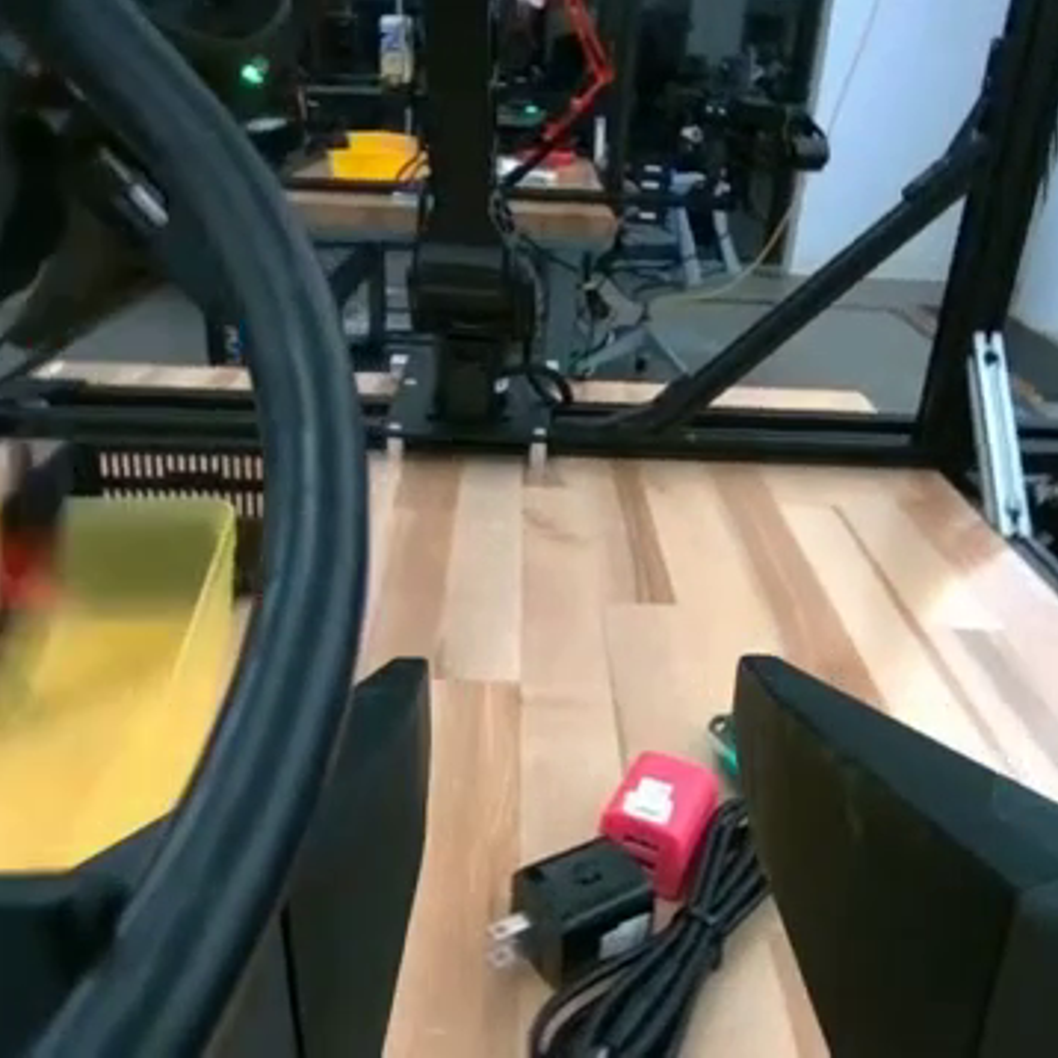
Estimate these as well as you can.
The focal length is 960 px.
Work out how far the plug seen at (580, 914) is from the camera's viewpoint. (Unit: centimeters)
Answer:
30.6 cm
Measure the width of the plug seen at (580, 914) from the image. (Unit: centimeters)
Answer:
3.7 cm
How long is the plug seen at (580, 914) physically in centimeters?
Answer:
5.9 cm
